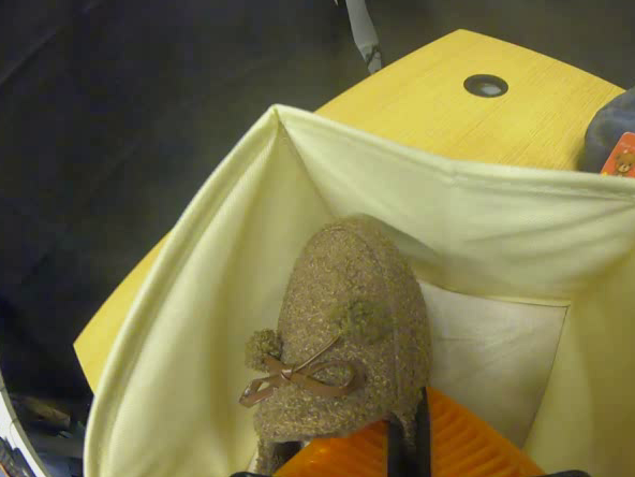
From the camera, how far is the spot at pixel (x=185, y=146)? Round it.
I'd estimate 71 cm.
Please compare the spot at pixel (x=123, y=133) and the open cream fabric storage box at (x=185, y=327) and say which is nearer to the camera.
Going with the open cream fabric storage box at (x=185, y=327).
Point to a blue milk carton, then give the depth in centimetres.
No blue milk carton in view, so I can't say.
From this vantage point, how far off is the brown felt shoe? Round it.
I'd say 12 cm.
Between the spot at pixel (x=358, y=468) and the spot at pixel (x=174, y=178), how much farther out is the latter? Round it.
67 cm, approximately.
